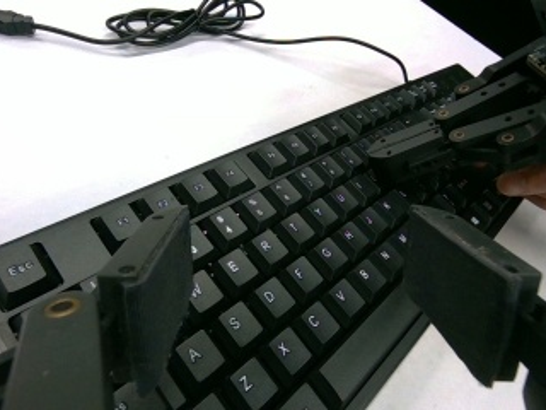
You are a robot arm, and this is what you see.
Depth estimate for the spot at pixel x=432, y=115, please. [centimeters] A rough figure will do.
About 29 cm

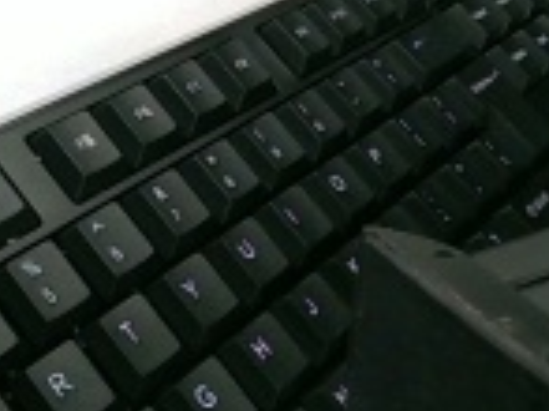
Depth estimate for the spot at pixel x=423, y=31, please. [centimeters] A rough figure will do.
About 27 cm

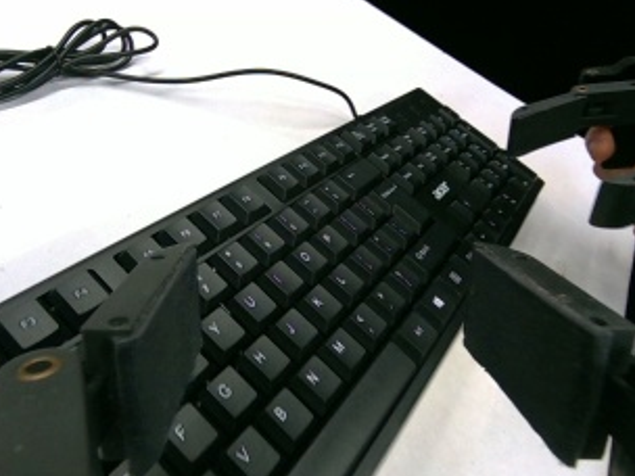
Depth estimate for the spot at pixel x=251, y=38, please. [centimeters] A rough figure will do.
About 37 cm

